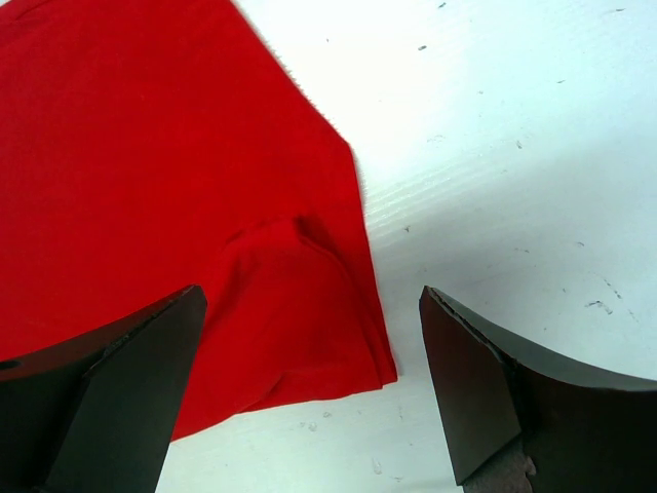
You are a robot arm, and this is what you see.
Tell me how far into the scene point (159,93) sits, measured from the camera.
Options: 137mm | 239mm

239mm

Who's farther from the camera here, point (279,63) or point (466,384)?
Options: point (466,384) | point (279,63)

point (279,63)

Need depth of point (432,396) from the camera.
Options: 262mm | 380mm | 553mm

262mm

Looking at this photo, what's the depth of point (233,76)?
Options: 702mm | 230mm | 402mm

230mm

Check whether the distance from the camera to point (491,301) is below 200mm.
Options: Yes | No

No

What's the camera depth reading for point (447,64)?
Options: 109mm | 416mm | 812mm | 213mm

213mm

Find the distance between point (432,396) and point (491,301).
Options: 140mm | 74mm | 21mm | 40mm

74mm

